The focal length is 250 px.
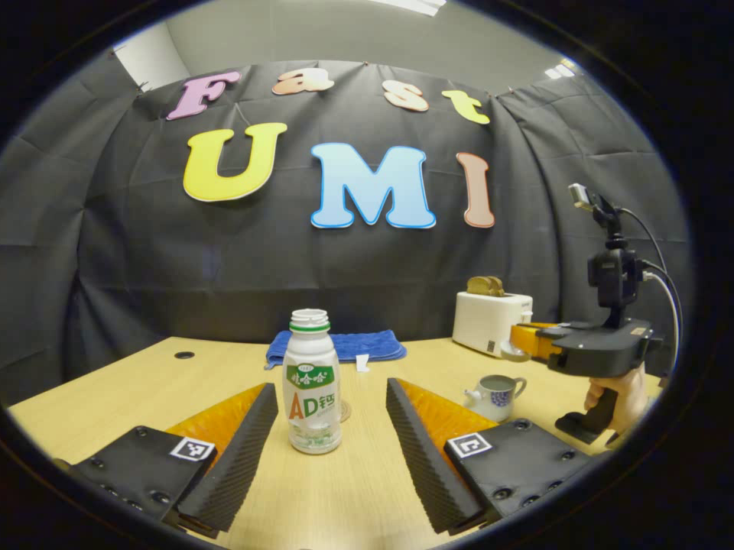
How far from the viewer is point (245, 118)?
0.614m

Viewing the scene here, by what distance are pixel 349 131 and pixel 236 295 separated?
2.240 ft

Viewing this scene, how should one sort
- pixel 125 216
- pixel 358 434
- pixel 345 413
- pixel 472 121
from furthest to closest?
pixel 472 121, pixel 125 216, pixel 345 413, pixel 358 434

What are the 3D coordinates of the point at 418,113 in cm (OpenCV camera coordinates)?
(22.2, -67.1, 70.2)

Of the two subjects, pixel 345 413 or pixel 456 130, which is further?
pixel 456 130

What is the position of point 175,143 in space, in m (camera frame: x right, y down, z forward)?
(-0.679, -0.582, 0.569)

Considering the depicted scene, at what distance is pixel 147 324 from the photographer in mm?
568

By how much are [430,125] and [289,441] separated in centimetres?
103.9

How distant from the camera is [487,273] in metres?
0.747

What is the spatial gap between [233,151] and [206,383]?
0.765 meters

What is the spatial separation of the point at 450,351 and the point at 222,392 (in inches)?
21.93

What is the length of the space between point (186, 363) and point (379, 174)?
0.796 metres

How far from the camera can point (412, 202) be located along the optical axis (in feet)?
2.272

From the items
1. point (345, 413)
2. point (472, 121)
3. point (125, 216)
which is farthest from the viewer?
point (472, 121)

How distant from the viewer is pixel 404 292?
0.699 m

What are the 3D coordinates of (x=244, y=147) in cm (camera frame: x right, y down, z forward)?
(-37.5, -47.8, 61.7)

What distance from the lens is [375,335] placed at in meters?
0.676

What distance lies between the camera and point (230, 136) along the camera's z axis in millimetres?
602

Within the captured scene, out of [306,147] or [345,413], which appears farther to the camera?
[306,147]

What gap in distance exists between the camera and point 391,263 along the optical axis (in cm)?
68.9

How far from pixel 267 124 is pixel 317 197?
14.63 inches

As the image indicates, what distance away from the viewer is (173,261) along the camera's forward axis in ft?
1.917

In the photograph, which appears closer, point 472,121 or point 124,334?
point 124,334
